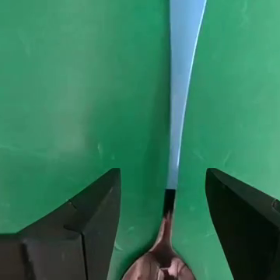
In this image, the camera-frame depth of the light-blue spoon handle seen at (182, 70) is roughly 121 mm.
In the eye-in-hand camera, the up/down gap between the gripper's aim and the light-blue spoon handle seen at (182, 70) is 43 mm up.
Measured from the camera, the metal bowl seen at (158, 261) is 121 mm away.
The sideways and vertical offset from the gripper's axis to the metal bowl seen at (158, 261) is 4 mm left and 42 mm down.
